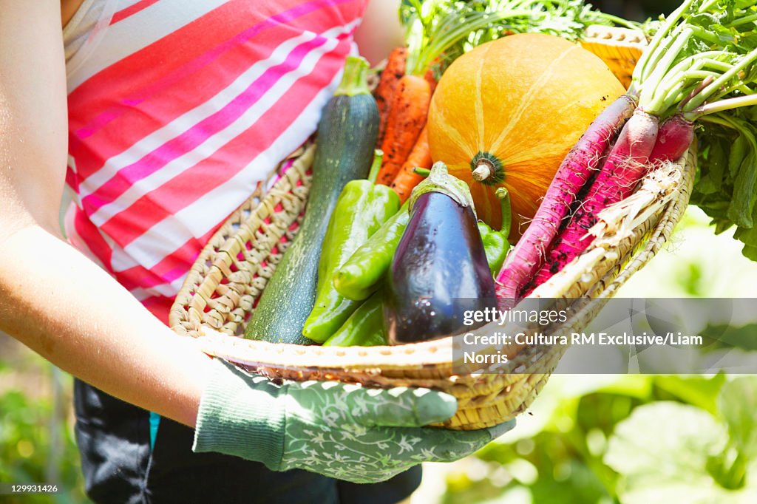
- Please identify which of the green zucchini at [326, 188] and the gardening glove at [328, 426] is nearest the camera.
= gardening glove
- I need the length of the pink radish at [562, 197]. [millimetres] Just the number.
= 171
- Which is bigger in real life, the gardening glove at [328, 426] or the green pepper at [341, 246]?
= gardening glove
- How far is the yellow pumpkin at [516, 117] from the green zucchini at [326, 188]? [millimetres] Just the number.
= 177
